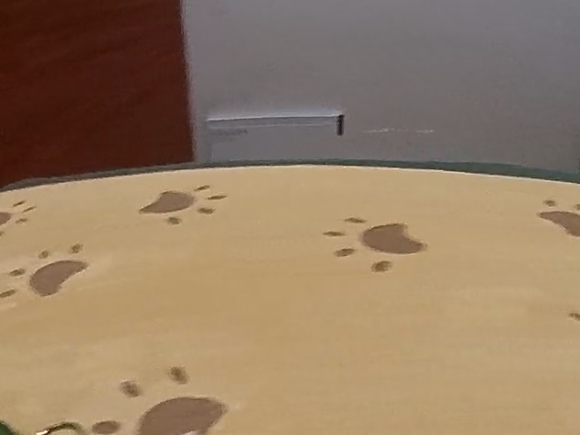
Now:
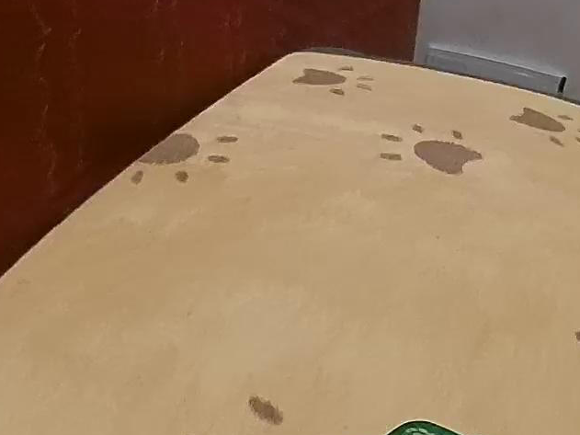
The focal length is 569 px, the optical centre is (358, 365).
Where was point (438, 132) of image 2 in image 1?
[60, 252]
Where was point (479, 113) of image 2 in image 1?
[112, 215]
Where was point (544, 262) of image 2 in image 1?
[95, 361]
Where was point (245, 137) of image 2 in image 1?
out of view
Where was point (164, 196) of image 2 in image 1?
out of view
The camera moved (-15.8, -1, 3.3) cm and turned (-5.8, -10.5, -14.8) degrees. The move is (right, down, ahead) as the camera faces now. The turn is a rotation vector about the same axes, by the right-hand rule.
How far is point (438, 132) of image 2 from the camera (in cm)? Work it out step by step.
In image 1: (60, 252)
Lens distortion: too large to triangulate
Depth ≈ 33.3 cm
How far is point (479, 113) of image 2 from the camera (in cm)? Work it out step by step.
In image 1: (112, 215)
Lens distortion: too large to triangulate
Depth ≈ 36.5 cm
